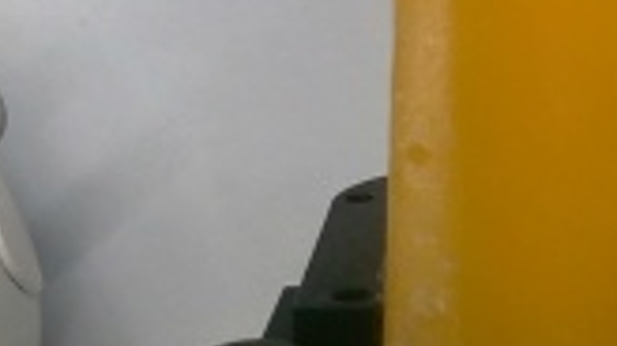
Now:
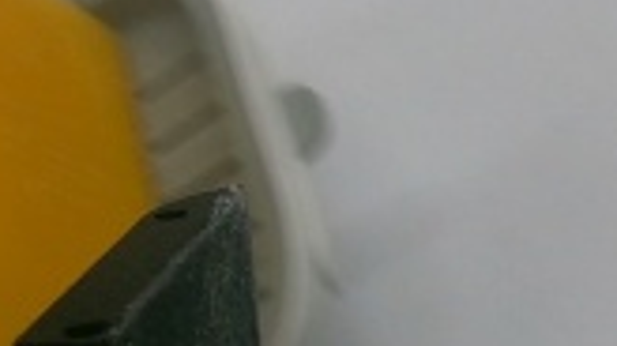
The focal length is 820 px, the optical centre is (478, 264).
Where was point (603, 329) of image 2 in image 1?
hidden
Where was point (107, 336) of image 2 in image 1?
on the gripper
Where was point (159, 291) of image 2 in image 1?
on the gripper
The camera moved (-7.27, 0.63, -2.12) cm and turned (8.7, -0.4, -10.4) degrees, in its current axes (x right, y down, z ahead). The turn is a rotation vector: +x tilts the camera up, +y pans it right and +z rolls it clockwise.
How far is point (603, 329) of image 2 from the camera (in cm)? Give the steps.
Match in image 1: hidden, so can't triangulate
Estimated depth ≈ 22.7 cm
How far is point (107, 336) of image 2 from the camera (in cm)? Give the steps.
Match in image 1: it moves with the camera, so can't triangulate
Estimated depth ≈ 7.3 cm
